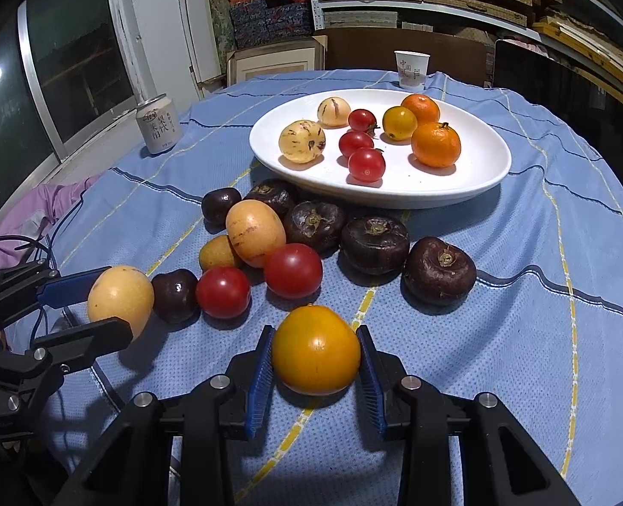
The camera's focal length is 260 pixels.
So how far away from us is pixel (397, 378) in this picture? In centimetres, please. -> Around 8.1 cm
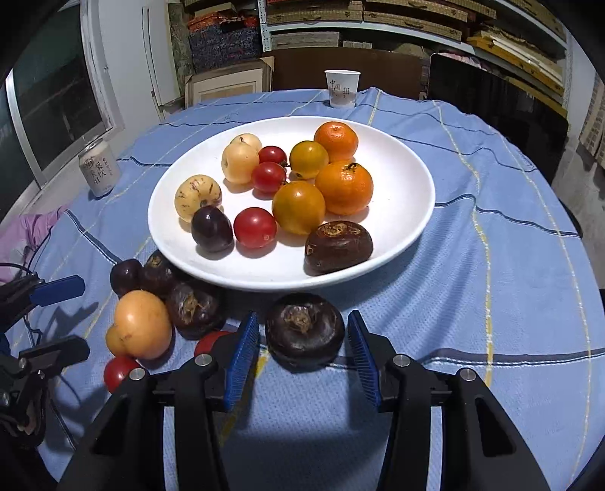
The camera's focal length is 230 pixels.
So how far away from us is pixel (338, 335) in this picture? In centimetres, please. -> Around 11.0 cm
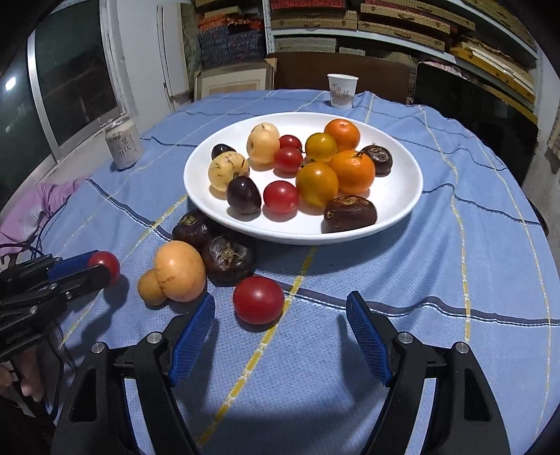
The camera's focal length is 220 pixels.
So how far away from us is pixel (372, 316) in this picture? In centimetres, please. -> Around 8.8 cm
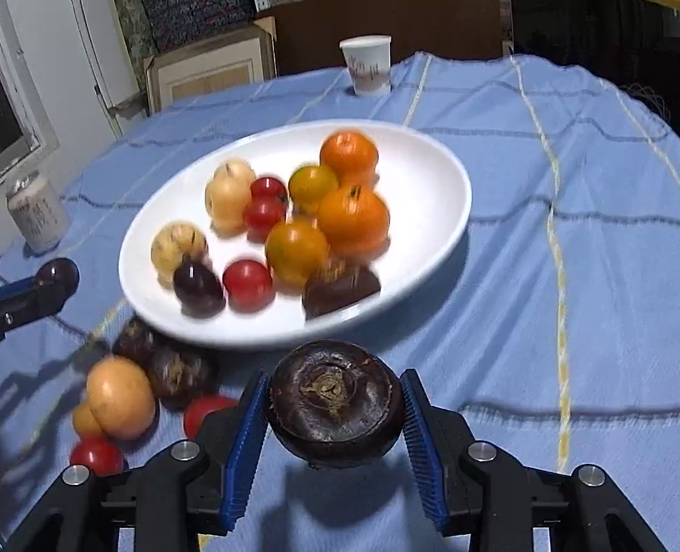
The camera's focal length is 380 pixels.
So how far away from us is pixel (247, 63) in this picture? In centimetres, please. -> Around 127.5 cm
